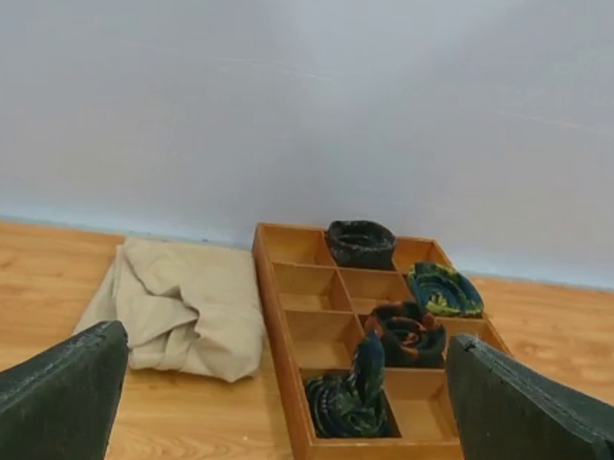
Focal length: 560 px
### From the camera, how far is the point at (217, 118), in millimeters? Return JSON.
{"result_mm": 689}

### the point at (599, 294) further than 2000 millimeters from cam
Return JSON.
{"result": false}

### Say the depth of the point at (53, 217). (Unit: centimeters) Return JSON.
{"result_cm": 72.5}

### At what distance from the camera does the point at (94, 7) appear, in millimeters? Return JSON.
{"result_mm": 603}

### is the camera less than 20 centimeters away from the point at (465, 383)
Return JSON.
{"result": true}

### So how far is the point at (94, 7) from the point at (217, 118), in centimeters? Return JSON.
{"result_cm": 17.8}

